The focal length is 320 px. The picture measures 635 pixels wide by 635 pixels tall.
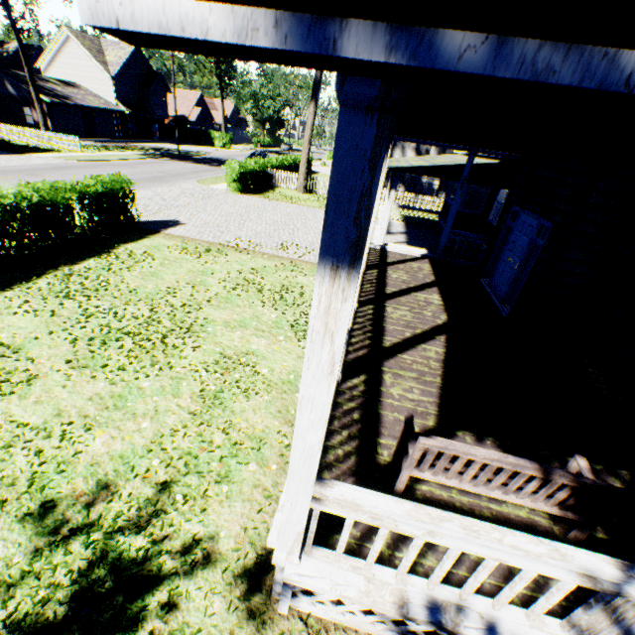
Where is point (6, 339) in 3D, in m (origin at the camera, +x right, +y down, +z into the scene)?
(-6.04, 0.43, 6.17)

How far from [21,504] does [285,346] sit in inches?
184

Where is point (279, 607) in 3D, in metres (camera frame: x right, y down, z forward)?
(-0.38, 2.92, 3.19)

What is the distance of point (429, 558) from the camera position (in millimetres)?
2939

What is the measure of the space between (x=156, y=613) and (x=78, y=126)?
50041 millimetres

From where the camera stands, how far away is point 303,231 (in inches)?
618

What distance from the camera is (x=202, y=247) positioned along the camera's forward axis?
11.9 m

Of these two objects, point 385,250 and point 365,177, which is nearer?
point 365,177

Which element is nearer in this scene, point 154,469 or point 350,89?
point 350,89

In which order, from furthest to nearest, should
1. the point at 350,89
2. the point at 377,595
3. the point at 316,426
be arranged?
the point at 377,595 > the point at 316,426 > the point at 350,89

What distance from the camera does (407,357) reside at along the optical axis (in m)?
5.70

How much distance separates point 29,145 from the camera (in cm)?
2762

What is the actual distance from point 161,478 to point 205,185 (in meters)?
22.2

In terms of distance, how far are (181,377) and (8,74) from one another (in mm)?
47136

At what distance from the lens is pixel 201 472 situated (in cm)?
438

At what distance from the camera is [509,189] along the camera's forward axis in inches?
397

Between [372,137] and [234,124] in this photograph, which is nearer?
[372,137]

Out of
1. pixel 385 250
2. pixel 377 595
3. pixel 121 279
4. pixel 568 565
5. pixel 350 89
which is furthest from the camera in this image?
pixel 385 250

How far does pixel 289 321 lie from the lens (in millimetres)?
8148

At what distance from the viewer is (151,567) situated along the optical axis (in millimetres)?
3400

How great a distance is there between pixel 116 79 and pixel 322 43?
56.2 m

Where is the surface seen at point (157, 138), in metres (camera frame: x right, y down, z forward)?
(-25.27, -28.24, 50.06)

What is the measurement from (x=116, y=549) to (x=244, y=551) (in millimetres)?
1391
